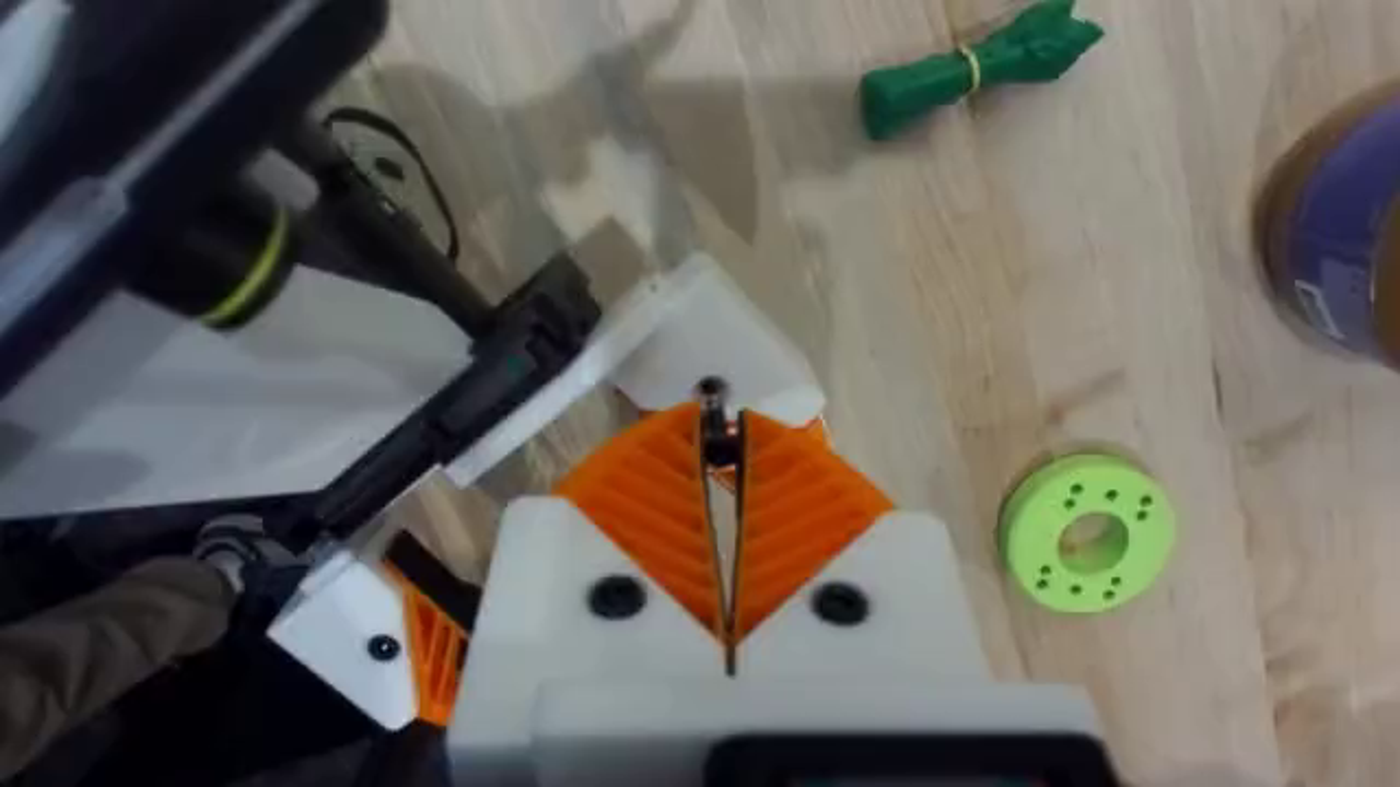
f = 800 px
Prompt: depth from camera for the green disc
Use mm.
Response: 437

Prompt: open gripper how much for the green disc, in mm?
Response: 85

